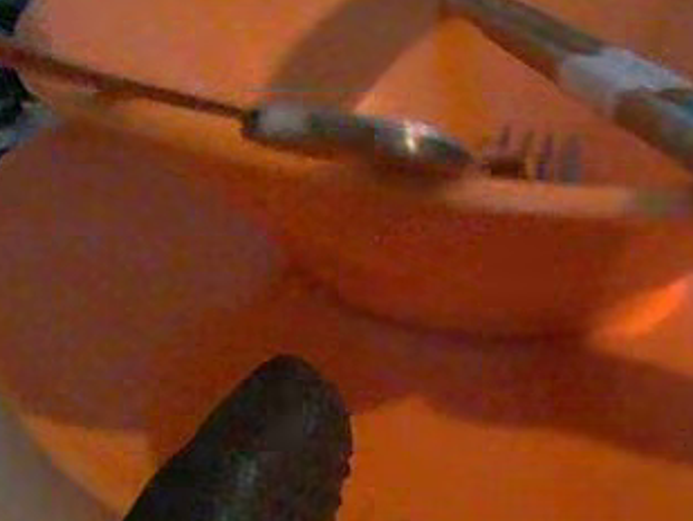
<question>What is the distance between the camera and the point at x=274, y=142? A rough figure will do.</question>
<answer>Around 10 centimeters.</answer>
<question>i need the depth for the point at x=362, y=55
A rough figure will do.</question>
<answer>Approximately 22 centimeters.</answer>
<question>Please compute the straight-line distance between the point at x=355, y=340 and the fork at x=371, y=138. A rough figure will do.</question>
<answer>I get 8 centimeters.</answer>
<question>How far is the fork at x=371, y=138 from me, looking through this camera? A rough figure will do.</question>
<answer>About 10 centimeters.</answer>
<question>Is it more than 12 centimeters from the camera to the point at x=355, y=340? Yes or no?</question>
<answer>yes</answer>
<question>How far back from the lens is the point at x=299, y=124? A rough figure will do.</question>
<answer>Looks like 10 centimeters.</answer>
